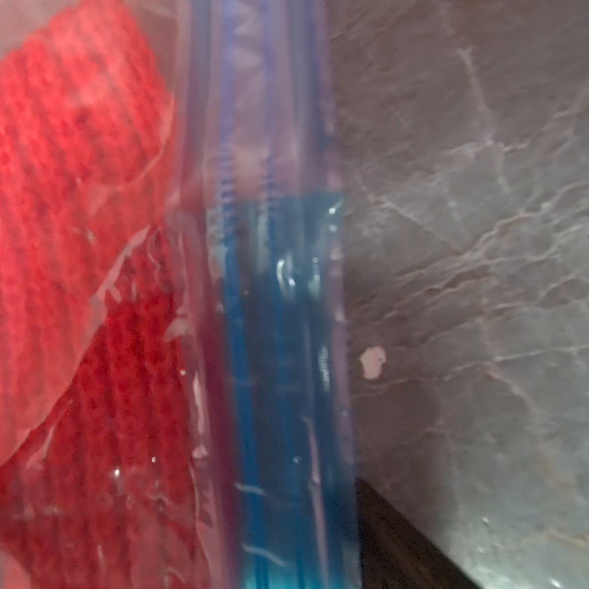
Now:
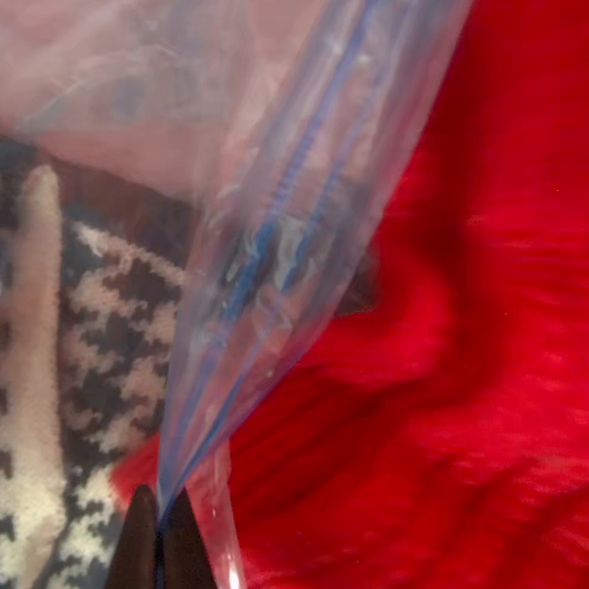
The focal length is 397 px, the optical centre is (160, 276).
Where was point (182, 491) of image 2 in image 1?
moved
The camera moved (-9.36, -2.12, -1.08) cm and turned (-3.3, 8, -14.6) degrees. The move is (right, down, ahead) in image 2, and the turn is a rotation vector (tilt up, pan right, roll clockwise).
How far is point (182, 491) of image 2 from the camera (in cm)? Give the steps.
Same point in image 1: it moved, so can't triangulate
Depth: about 8.9 cm
